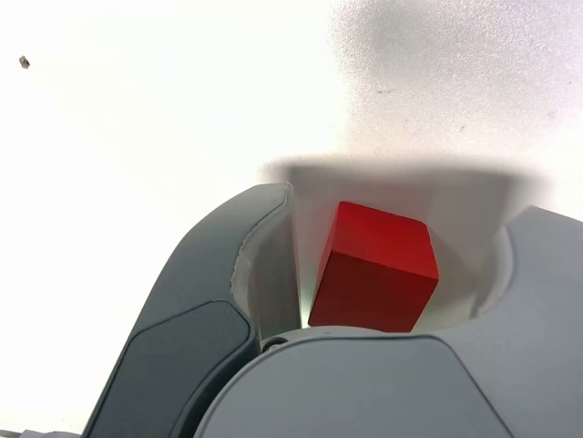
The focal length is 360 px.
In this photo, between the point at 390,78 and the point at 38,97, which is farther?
the point at 38,97

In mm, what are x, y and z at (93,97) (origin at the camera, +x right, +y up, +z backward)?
(-87, 55, -157)

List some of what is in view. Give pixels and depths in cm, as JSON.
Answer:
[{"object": "red block", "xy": [376, 268], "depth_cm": 11.9}]

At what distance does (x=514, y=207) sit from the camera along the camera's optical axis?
0.147 metres

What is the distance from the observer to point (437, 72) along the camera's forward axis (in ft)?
0.420

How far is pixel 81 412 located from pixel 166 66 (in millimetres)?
312

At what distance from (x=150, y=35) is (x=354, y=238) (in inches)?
4.44

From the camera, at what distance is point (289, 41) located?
13.2 cm

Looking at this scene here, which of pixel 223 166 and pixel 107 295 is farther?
pixel 107 295

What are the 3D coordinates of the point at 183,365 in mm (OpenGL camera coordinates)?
(-19, -27, -65)

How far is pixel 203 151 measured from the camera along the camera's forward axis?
161 mm

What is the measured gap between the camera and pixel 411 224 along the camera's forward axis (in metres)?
0.150

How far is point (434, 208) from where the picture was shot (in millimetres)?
154

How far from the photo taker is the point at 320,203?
163mm

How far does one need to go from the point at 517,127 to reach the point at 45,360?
34.4 centimetres

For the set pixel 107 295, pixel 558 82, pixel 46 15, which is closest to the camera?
pixel 558 82

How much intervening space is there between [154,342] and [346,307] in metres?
0.076

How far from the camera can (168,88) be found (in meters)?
0.149
